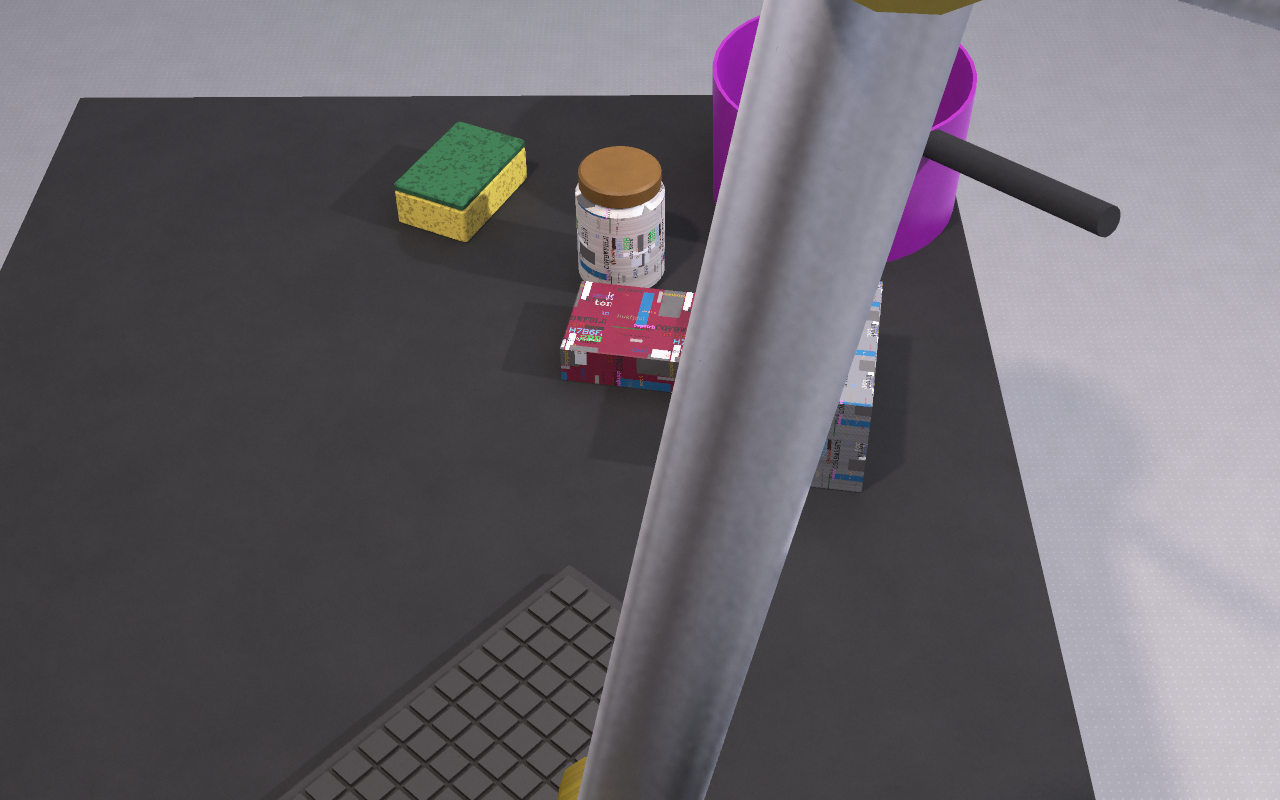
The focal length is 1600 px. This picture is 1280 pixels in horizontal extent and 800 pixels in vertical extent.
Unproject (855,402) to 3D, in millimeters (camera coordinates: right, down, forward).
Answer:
(135, 2, 1003)

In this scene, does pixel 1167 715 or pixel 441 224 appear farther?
pixel 1167 715

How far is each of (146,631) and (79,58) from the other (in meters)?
2.24

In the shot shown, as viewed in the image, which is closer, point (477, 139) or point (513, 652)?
point (513, 652)

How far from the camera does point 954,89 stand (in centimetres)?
126.0

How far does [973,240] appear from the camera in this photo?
2.54 metres

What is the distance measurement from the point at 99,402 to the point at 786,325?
0.78m

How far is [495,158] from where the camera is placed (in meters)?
1.27

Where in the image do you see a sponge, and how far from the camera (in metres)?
[461, 181], 1.247 metres

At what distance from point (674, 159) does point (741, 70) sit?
94 millimetres

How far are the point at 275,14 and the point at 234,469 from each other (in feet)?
7.12

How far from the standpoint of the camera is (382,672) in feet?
3.13

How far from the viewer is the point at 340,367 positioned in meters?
1.15

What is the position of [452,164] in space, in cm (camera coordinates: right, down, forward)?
(-14.8, -18.6, 126.3)

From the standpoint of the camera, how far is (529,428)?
3.616 feet

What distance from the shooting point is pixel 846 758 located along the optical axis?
0.91 meters

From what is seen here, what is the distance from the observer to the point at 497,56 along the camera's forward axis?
9.648ft
